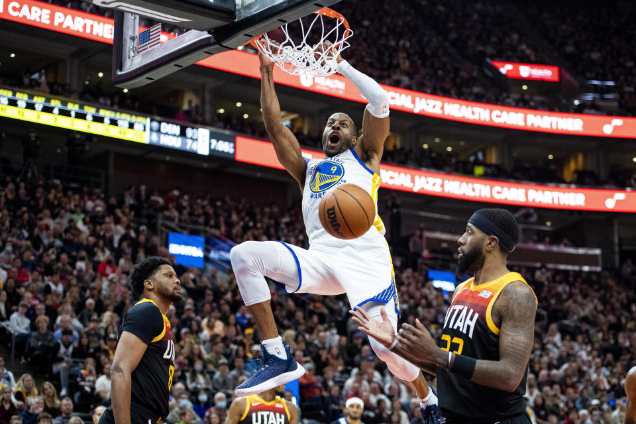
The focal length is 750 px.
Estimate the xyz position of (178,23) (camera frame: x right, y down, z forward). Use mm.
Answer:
(-1062, -1435, 5750)

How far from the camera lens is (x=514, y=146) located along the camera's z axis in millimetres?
34125

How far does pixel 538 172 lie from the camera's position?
103ft

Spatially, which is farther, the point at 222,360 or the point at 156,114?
the point at 156,114

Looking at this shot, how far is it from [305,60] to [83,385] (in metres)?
6.53

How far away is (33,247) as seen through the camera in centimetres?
1521

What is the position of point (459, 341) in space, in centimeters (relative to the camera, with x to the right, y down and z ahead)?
(78, 71, 416)

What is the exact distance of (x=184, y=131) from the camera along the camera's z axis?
23.1 meters

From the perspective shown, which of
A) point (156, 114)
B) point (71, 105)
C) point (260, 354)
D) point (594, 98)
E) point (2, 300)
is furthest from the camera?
point (594, 98)

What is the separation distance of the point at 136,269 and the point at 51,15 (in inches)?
699

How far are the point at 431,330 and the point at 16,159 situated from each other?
46.5 ft

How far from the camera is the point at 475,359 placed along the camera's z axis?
151 inches

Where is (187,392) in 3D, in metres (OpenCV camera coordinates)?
(-2.03, 2.80, 11.70)

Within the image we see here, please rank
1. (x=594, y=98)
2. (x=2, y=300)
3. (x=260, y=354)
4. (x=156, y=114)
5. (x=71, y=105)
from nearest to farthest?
(x=260, y=354) < (x=2, y=300) < (x=71, y=105) < (x=156, y=114) < (x=594, y=98)

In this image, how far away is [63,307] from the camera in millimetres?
12438

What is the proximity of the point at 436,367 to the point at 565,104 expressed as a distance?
3039 cm

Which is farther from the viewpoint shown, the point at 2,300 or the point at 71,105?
the point at 71,105

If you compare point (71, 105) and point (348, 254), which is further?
point (71, 105)

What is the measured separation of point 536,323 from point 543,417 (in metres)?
8.76

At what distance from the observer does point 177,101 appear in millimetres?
27906

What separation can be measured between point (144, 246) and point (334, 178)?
12158 mm

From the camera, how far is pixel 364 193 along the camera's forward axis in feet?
18.1

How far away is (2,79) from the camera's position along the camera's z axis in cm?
2542
